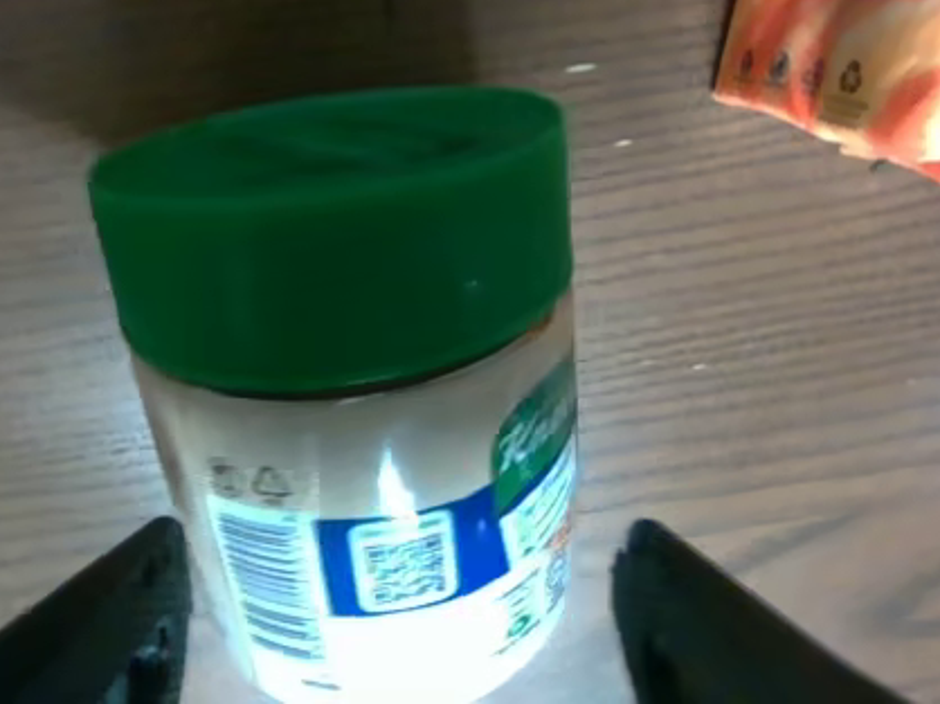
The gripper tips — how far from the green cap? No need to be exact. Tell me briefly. 46 mm in a straight line.
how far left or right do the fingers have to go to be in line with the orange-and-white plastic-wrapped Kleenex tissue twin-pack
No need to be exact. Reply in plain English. Roughly 70 mm right for the orange-and-white plastic-wrapped Kleenex tissue twin-pack.
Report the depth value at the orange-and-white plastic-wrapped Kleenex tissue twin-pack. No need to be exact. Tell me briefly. Approximately 96 mm.
